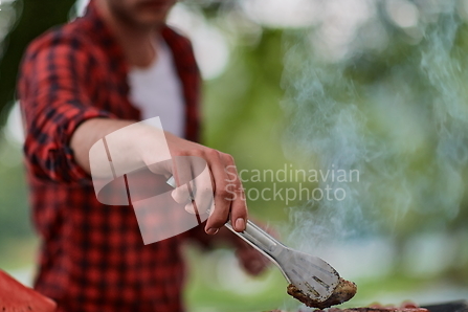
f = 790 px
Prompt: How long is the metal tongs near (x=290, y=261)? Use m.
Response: 0.231

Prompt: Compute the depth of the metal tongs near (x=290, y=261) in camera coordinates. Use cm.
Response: 91.8

